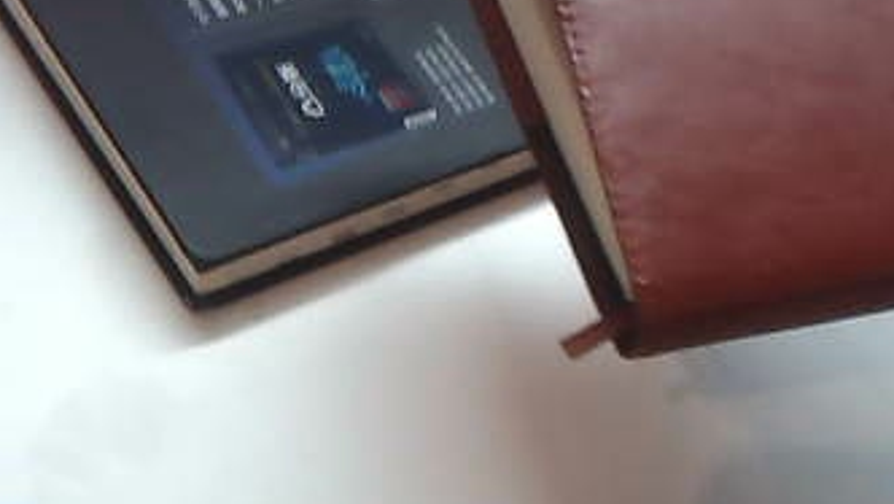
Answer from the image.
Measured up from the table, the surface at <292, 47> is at 2.4 centimeters.
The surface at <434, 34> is 2.4 centimeters above the table.
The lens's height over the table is 30.4 centimeters.
